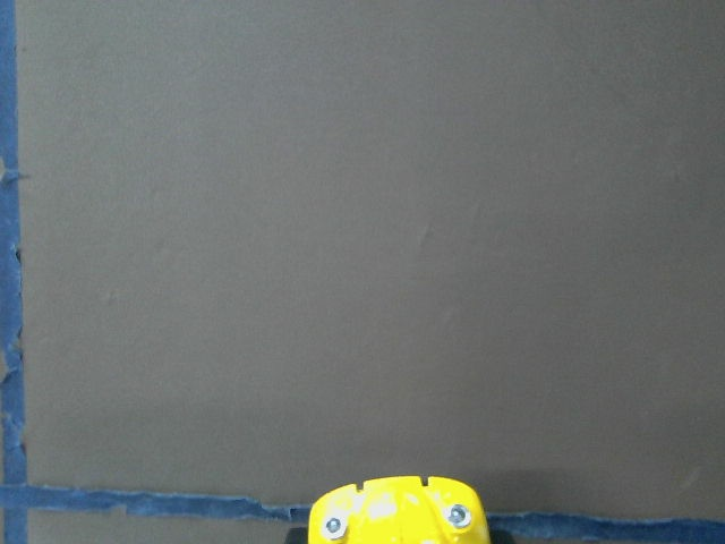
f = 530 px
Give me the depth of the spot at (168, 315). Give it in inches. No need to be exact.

Roughly 8 inches from the viewpoint.

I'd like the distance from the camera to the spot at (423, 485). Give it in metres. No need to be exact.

Around 0.14 metres.

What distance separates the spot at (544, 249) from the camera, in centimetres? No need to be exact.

Roughly 19 centimetres from the viewpoint.

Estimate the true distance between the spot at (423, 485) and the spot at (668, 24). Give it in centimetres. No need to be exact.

Approximately 18 centimetres.

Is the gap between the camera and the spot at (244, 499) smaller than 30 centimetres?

yes

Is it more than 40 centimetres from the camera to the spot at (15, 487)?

no

